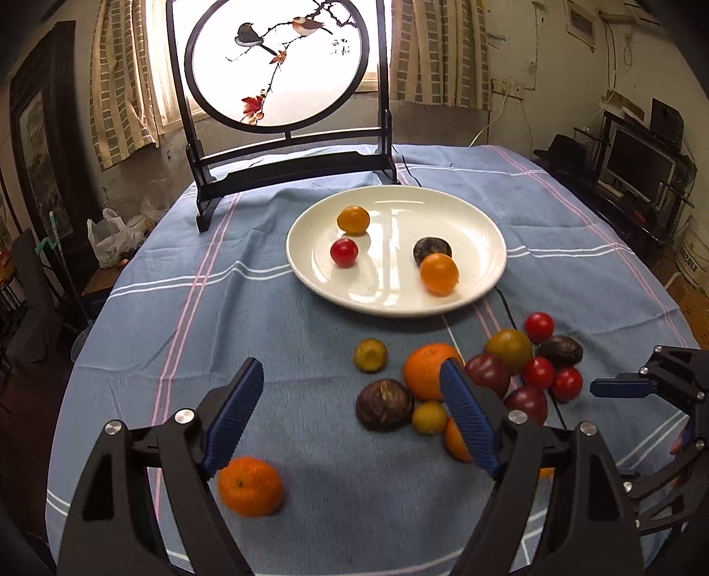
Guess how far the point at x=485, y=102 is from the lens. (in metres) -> 0.782 meters, roughly.
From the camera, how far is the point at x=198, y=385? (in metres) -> I'd estimate 0.204 meters.
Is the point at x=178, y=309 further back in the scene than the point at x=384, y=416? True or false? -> True
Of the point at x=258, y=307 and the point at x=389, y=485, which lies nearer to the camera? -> Going with the point at x=389, y=485.
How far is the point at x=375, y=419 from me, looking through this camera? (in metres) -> About 0.170 meters.
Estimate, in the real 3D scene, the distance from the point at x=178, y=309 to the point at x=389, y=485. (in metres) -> roughly 0.284 meters
